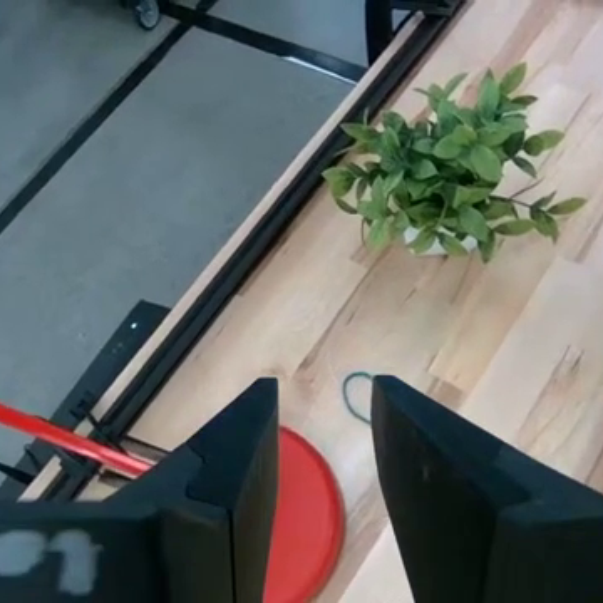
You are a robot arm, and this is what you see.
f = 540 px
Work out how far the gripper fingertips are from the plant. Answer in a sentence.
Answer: The gap between the jaw tips and the plant is about 0.318 m.
